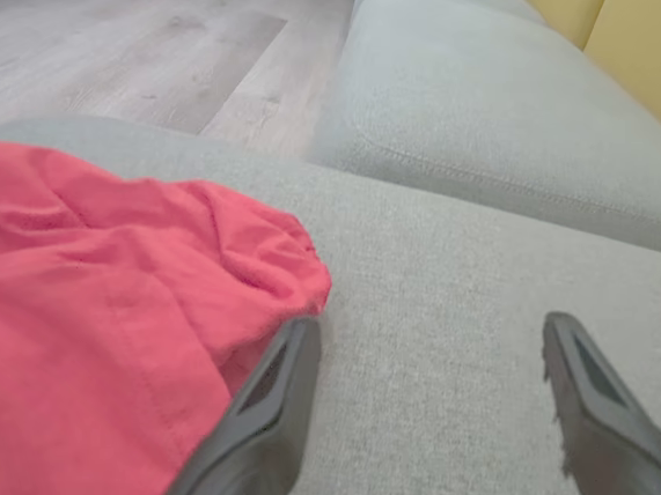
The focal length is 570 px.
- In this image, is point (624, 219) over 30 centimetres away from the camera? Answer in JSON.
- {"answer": true}
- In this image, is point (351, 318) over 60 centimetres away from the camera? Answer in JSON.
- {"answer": false}
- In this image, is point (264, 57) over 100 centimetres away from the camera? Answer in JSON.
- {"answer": true}
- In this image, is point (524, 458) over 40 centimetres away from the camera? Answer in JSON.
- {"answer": false}
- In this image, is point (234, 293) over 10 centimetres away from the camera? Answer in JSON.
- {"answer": true}
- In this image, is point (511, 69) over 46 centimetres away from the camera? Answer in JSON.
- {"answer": true}
